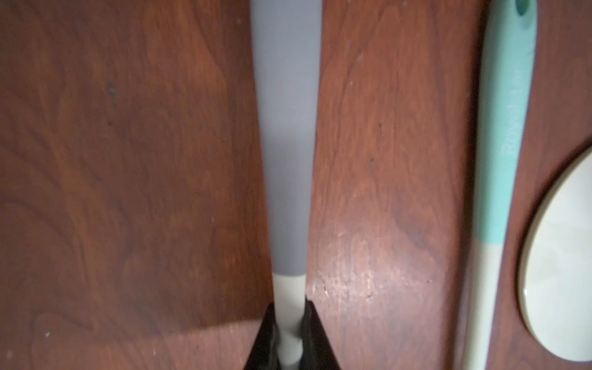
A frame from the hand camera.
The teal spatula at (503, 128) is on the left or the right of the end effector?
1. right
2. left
1.
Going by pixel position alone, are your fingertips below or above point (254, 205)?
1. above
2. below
2.
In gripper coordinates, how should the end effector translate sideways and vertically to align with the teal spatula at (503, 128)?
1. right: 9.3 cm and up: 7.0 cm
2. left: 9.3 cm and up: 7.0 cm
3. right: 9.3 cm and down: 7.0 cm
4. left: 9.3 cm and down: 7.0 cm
1.
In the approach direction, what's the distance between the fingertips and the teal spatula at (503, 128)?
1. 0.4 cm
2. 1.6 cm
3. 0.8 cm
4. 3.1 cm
4.
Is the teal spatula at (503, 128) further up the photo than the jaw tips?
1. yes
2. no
1.
